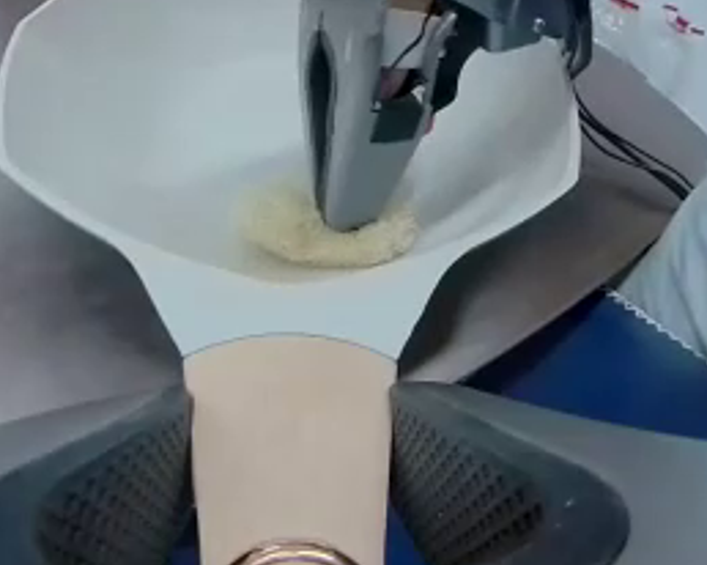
In this photo, does the point at (269, 218) lie less than 100 mm from the point the shot was taken from? Write 1 for yes and 0 for no.
0
Would the point at (36, 108) be farther from the viewpoint than the point at (423, 179)? Write 1 for yes and 0 for no.
0
Guess how far the point at (4, 1) is from the lens. (Unit: millimetres) Just the number.
319
